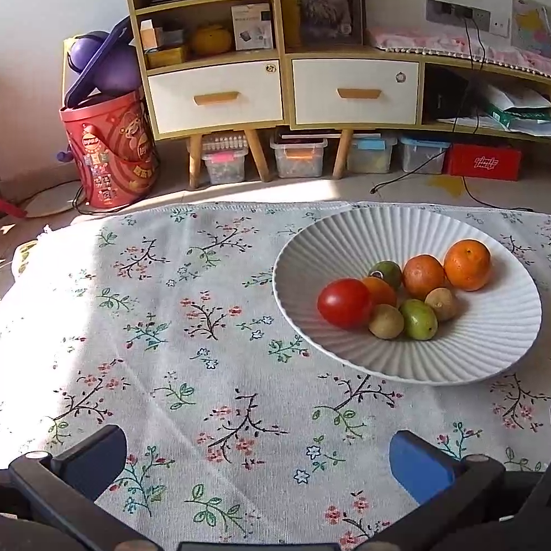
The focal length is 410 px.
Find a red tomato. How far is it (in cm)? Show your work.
Location: (346, 304)
Opposite edges: (320, 293), (370, 311)
Size in pixels = √((370 - 320)² + (311 - 293)²) = 53 px
Physical size ≈ 3.7 cm
Depth = focal length × physical size / size in pixels = 410 × 3.7 / 53 = 28.6 cm
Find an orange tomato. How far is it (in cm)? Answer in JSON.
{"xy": [382, 294], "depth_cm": 29.5}
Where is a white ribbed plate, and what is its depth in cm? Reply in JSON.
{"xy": [496, 326], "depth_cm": 26.9}
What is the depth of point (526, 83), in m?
0.989
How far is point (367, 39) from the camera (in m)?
1.019
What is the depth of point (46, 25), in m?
0.951
